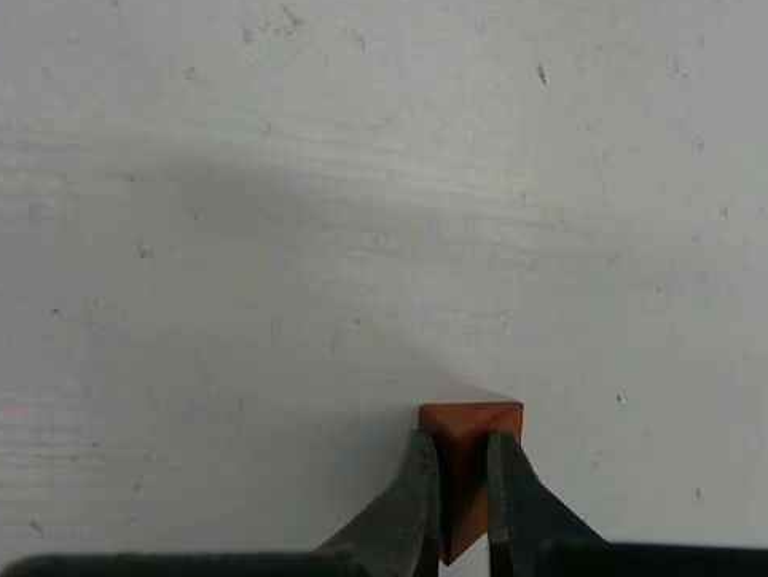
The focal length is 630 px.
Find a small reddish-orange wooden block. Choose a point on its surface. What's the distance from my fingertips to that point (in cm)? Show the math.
Where the fingertips would meet: at (469, 433), depth: about 14.9 cm
Small reddish-orange wooden block: at (466, 443), depth: about 14.4 cm
Forward = object depth - fingertip depth = 14.4 - 14.9 = -0.5 cm
Right of the fingertips: about -0.1 cm
Down from the fingertips: about 0.2 cm
Distance = sqrt(forward^2 + right^2 + down^2) = sqrt((-0.5)^2 + (-0.1)^2 + 0.2^2) = 0.5 cm
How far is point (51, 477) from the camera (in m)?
0.13
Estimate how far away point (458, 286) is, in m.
0.16
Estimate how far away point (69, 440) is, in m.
0.13
